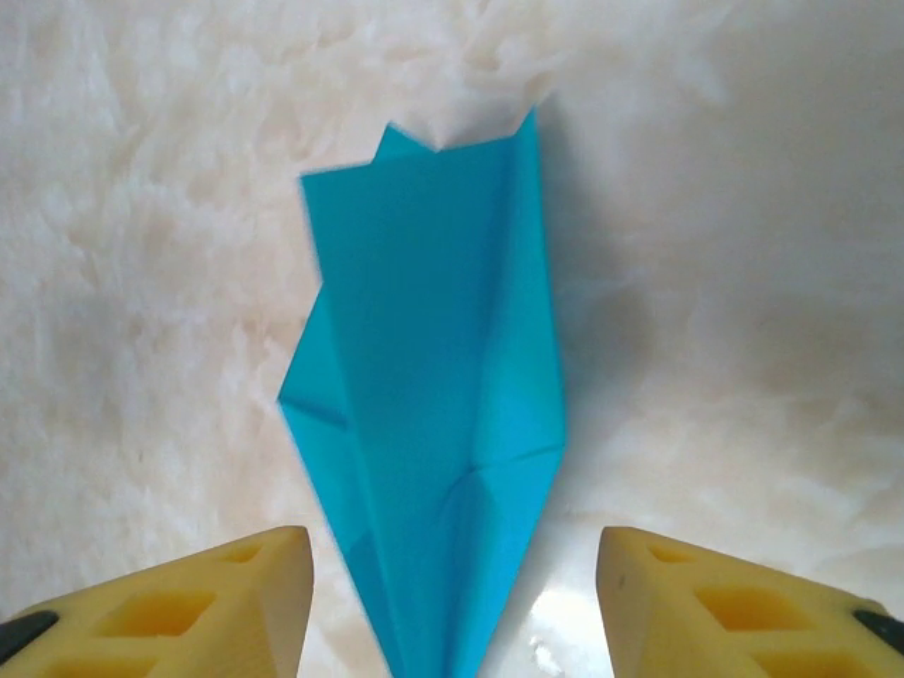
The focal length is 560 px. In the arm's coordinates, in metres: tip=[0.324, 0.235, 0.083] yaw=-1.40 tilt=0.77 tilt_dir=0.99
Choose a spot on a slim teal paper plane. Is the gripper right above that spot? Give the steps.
Slim teal paper plane: pixel (421, 403)
Where the gripper would land: (608, 482)
Offset right in the image ≈ -0.039 m
Offset up in the image ≈ 0.023 m
Image right, in the arm's axes = (cos(yaw), sin(yaw)) = (cos(-1.40), sin(-1.40)) = (0.170, -0.985)
Image up, in the arm's axes = (-sin(yaw), cos(yaw)) = (0.985, 0.170)
Move = offset right × image right + offset up × image up = -0.039 × (0.170, -0.985) + 0.023 × (0.985, 0.170) = (0.016, 0.042) m
Goal = tip + move = (0.324, 0.235) + (0.016, 0.042) = (0.340, 0.277) m
Length of the move = √(0.016² + 0.042²) = 0.045 m
Lined up (within 0.02 m)? 0.045 ≥ 0.02, so no
